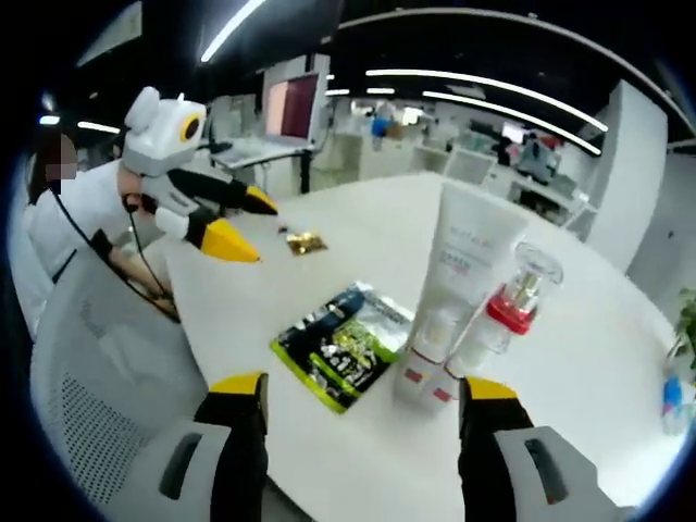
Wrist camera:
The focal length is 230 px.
closest to cam between the small white bottle near (x=421, y=364) and the green sachet near (x=346, y=350)? Answer: small white bottle
closest to cam between the gold sachet near (x=305, y=241) and the tall white tube near (x=462, y=265)? Answer: tall white tube
closest to cam between the surface at (x=394, y=433) and the surface at (x=315, y=393)? Answer: surface at (x=394, y=433)
closest to cam between the surface at (x=449, y=287) and the surface at (x=414, y=158)? Answer: surface at (x=449, y=287)
closest to cam between the surface at (x=506, y=148) and the surface at (x=530, y=187)? Answer: surface at (x=530, y=187)
Give me the depth of the surface at (x=425, y=149). In m, please. Answer: 2.318
How far do you reckon the green sachet near (x=346, y=350) is from the surface at (x=425, y=149)? In m, please. Answer: 2.663
